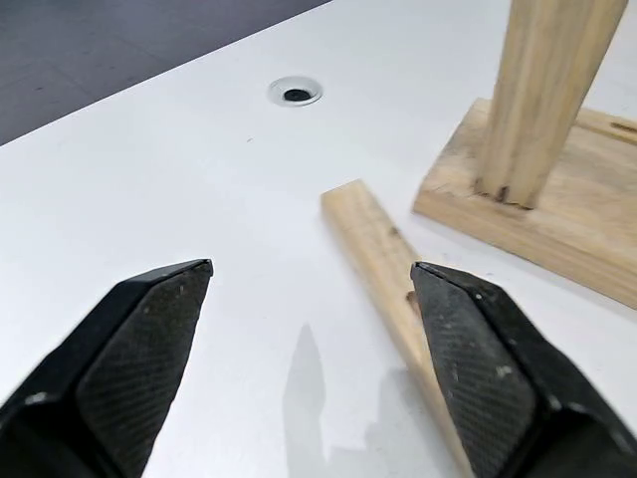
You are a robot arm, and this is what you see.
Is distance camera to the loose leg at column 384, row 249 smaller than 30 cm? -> yes
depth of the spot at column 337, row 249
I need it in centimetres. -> 22 cm
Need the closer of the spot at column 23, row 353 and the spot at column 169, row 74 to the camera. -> the spot at column 23, row 353
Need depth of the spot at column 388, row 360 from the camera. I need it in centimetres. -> 18 cm
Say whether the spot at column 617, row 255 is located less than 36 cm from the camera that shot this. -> yes
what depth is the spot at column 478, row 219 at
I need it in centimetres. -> 21 cm
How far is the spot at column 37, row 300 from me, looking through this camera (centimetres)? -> 20 cm
